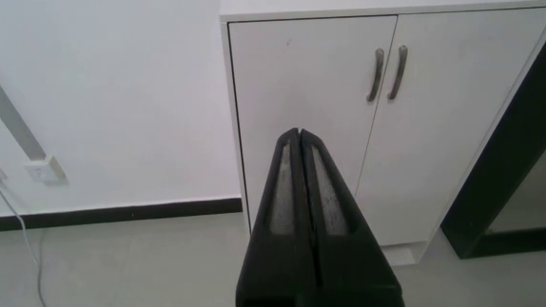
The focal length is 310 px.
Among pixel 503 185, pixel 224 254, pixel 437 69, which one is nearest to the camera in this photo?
pixel 437 69

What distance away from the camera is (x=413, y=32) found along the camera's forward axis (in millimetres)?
385

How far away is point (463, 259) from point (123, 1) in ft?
3.244

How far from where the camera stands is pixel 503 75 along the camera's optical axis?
17.51 inches

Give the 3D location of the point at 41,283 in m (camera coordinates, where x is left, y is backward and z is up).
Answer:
(0.589, -0.797, -0.332)

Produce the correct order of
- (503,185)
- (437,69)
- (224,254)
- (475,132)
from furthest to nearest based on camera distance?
1. (224,254)
2. (503,185)
3. (475,132)
4. (437,69)

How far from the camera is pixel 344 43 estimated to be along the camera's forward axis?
0.383 m

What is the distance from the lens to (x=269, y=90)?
412 millimetres

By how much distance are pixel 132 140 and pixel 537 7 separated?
0.763 metres

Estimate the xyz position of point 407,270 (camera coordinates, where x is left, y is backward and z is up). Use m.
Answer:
(-0.350, -0.811, -0.304)

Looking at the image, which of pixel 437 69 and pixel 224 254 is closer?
pixel 437 69

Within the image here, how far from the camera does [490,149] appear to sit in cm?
67.9

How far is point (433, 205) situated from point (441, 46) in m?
0.360

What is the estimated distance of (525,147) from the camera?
590 mm

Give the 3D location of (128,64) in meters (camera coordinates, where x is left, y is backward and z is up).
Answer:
(0.284, -0.618, 0.176)

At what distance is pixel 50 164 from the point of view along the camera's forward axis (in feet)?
2.450

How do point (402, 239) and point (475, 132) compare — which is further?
point (402, 239)

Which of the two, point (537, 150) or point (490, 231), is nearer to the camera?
point (537, 150)

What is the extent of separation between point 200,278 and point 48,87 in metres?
0.552

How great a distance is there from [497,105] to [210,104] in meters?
0.530

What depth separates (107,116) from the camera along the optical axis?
690mm

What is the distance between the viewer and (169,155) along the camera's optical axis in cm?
78.1

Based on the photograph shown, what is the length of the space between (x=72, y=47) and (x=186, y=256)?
558 millimetres
